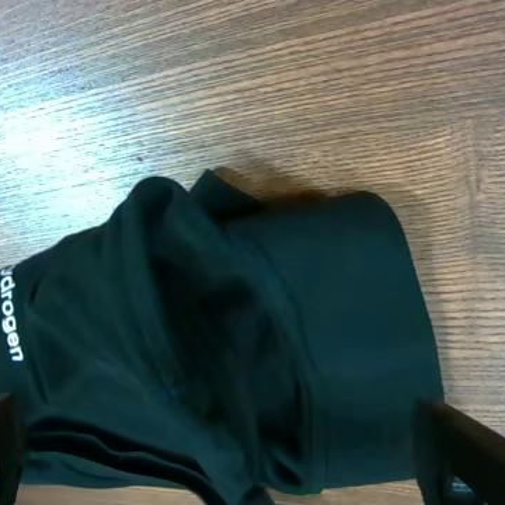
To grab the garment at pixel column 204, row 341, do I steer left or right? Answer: left
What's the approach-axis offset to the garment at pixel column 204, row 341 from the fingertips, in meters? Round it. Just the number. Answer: 0.10
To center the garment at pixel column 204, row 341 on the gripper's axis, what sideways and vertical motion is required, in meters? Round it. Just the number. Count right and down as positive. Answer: -0.01, 0.05
